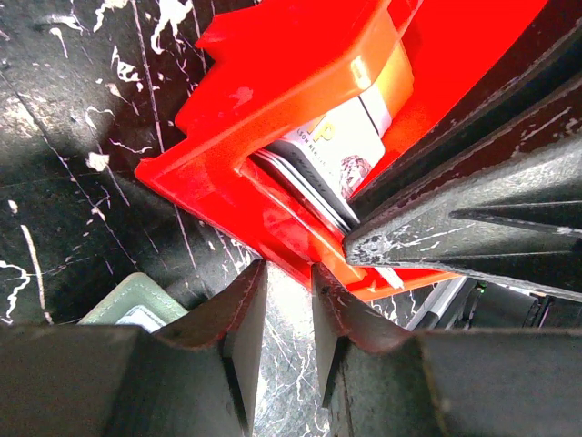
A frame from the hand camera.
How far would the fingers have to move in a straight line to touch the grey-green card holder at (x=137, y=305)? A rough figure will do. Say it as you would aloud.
six centimetres
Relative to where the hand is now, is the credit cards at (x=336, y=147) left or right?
right
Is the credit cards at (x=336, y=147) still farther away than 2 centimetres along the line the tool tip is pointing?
yes
